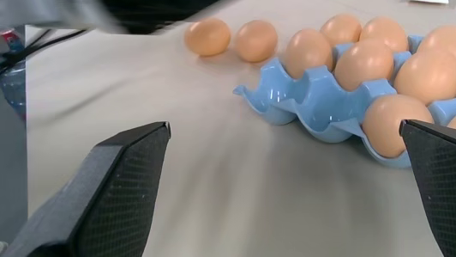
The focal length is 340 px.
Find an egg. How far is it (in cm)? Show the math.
Pixel: (383, 118)
Opposite edges: (371, 143), (416, 98)
Size in the image = sqrt((416 - 371)**2 + (143 - 98)**2) = 64 px
Actual size ~ 4.0 cm
Distance from the camera = focal length * actual size / size in the image = 340 * 4.0 / 64 = 21.2 cm
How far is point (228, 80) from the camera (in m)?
0.331
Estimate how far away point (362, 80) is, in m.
0.253
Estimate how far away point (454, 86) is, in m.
0.230
